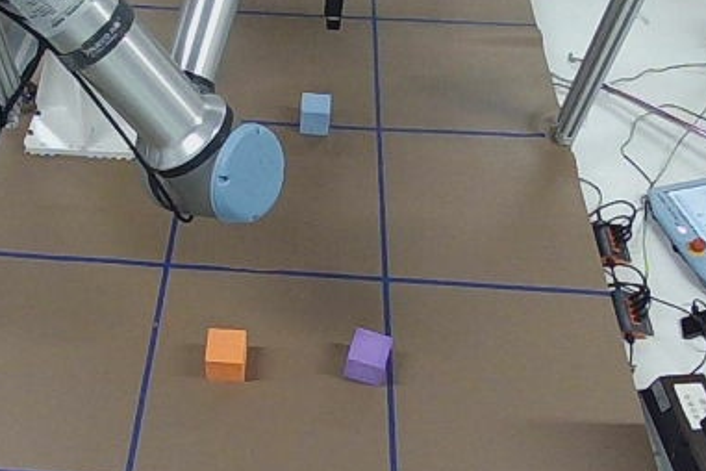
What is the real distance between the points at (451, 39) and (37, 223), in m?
1.05
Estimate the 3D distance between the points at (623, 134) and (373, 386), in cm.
98.5
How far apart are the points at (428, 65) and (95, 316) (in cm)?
96.8
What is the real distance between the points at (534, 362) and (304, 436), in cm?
41.0
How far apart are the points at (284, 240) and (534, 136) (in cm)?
60.3
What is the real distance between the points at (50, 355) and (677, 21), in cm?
185.9
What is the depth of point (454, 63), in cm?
158.9
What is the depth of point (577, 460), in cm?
103.8
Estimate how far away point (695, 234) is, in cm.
138.8
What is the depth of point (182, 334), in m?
1.17
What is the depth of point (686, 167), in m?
1.54
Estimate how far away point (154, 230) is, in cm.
129.9
